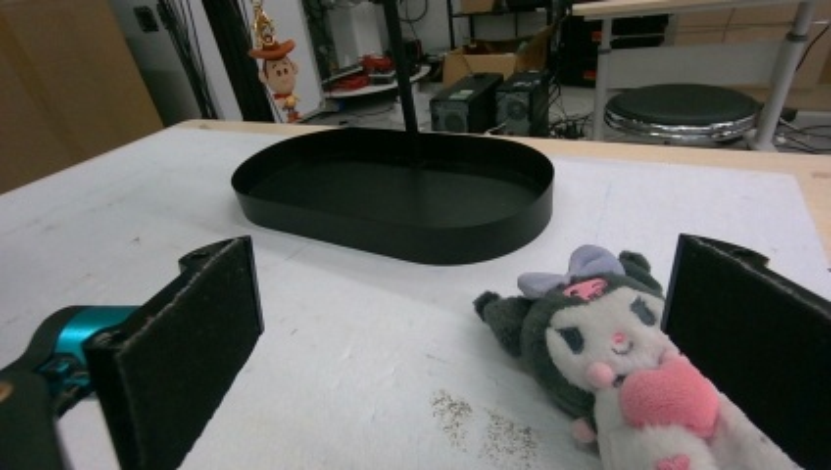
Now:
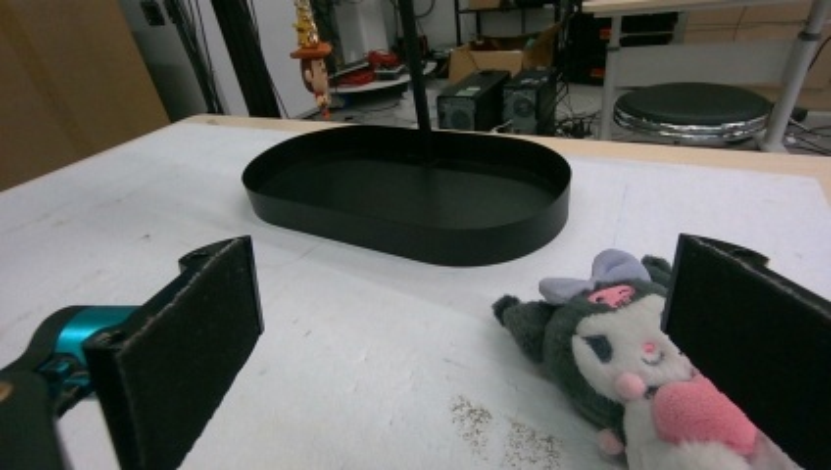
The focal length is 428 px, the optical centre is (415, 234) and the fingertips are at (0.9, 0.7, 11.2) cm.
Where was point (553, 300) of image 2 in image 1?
[530, 295]
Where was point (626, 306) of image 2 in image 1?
[598, 298]
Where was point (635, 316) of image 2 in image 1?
[606, 307]
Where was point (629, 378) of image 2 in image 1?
[599, 367]
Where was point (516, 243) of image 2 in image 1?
[500, 242]
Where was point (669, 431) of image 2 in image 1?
[634, 417]
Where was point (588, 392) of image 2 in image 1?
[562, 383]
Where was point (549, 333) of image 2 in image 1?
[526, 327]
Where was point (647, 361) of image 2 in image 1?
[617, 351]
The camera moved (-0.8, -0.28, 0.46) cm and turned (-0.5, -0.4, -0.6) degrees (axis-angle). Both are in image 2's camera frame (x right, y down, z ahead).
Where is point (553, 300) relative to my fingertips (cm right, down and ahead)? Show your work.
Match in image 1: (530, 295)
Lens distortion: small
Corrected for the turn = (530, 295) rotated by (0.5, 0.4, 0.6) degrees = (532, 293)
Parallax in x = 532 − 553 = -21 px
Pixels from centre = 532 − 415 = 117 px
Depth = (focal length × move right − pixels from centre × move ahead) / parallax = (428 × (-0.8) − 117 × 0.46) / (-21) = (-342.4 − 53.82) / (-21) = -396.22 / (-21) = 18.9 cm
Right of the camera = (x − centre x) × depth / focal length = (553 − 415) × 18.9 / 428 = 6.1 cm
Down from the camera = (y − centre y) × depth / focal length = (300 − 234) × 18.9 / 428 = 2.9 cm
From the fingertips = (right, down, depth) − fingertips = (6.1, 2.9, 18.9) − (0.9, 0.7, 11.2) = (5.2, 2.2, 7.7) cm
Between the fingers? no
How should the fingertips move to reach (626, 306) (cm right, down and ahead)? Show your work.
Match in image 1: (598, 298)
Lens distortion: small
Corrected for the turn = (598, 298) rotated by (0.5, 0.4, 0.6) degrees = (601, 296)
Parallax in x = 601 − 626 = -25 px
Pixels from centre = 601 − 415 = 186 px
Depth = (focal length × move right − pixels from centre × move ahead) / parallax = (428 × (-0.8) − 186 × 0.46) / (-25) = (-342.4 − 85.56) / (-25) = -427.96 / (-25) = 17.1 cm
Right of the camera = (x − centre x) × depth / focal length = (626 − 415) × 17.1 / 428 = 8.4 cm
Down from the camera = (y − centre y) × depth / focal length = (306 − 234) × 17.1 / 428 = 2.9 cm
From the fingertips = (right, down, depth) − fingertips = (8.4, 2.9, 17.1) − (0.9, 0.7, 11.2) = (7.5, 2.2, 5.9) cm
Between the fingers? no
